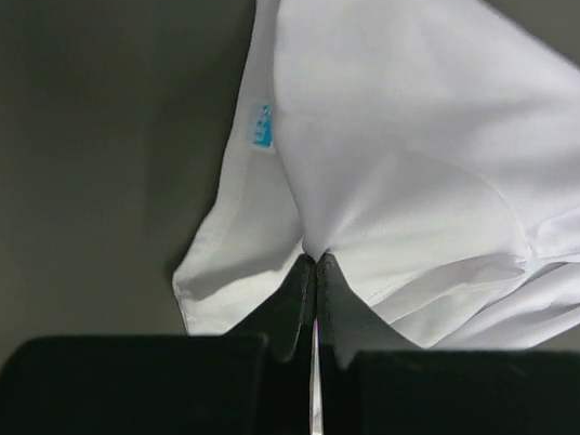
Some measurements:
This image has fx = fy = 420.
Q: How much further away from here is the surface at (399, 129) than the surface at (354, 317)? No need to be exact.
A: 123 mm
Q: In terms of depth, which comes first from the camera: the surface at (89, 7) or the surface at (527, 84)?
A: The surface at (89, 7)
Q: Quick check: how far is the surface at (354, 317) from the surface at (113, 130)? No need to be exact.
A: 146 mm
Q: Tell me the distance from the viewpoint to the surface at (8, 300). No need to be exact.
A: 204 mm
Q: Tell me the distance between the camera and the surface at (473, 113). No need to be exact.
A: 220 mm
